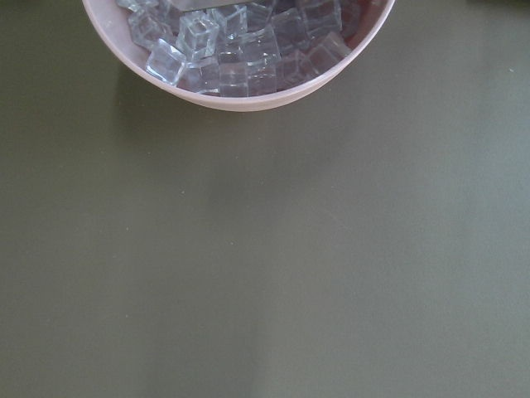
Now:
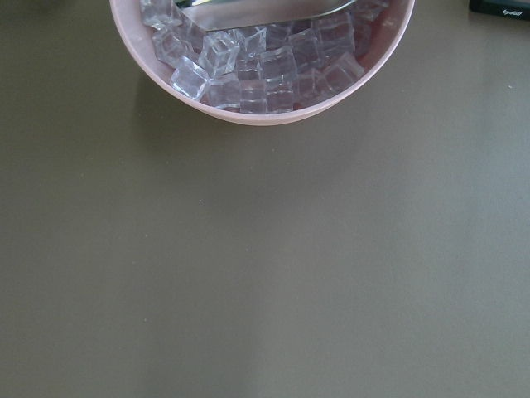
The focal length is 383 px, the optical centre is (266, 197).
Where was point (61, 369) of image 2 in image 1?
[40, 367]
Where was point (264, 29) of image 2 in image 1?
[244, 8]
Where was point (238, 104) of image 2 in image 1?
[218, 89]
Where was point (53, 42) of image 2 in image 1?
[31, 29]
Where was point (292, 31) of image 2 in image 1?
[275, 11]
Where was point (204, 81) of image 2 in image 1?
[181, 65]
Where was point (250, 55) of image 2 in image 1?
[230, 37]
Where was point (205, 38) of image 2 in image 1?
[182, 19]
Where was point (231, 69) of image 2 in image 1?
[211, 52]
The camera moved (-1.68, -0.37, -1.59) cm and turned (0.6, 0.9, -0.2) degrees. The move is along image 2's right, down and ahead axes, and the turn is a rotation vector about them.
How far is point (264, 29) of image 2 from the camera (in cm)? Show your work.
Same point in image 1: (244, 8)
Lens distortion: small
With the camera's turn undone = (244, 8) rotated by (-0.6, -0.9, 0.2) degrees = (239, 13)
Shift in x = 239 - 264 = -25 px
Pixels from centre = 239 - 266 = -27 px
Depth = (focal length * move right - pixels from centre * move ahead) / shift = (383 * (-1.68) - (-27) * (-1.59)) / (-25) = (-643.44 - 42.93) / (-25) = -686.37 / (-25) = 27.5 cm
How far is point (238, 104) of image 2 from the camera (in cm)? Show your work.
Same point in image 1: (218, 89)
Lens distortion: small
With the camera's turn undone = (218, 89) rotated by (-0.6, -0.9, 0.2) degrees = (212, 93)
Shift in x = 212 - 238 = -26 px
Pixels from centre = 212 - 266 = -54 px
Depth = (focal length * move right - pixels from centre * move ahead) / shift = (383 * (-1.68) - (-54) * (-1.59)) / (-26) = (-643.44 - 85.86) / (-26) = -729.3 / (-26) = 28.0 cm
